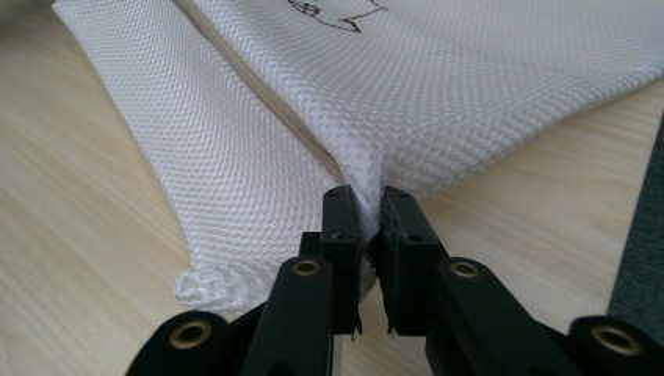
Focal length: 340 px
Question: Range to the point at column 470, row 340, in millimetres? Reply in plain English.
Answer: The distance from the camera to the point at column 470, row 340 is 51 mm.

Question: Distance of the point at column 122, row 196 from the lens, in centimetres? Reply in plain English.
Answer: From the lens, the point at column 122, row 196 is about 17.6 cm away.

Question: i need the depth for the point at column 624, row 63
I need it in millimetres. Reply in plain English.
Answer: From the viewpoint of this photo, the point at column 624, row 63 is 178 mm away.

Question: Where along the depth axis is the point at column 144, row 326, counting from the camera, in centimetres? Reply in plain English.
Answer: The depth of the point at column 144, row 326 is 14.0 cm.

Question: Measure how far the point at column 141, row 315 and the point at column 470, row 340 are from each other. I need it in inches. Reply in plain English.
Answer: distance from the point at column 141, row 315 to the point at column 470, row 340 is roughly 5.5 in

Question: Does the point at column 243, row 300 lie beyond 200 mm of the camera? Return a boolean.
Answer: False

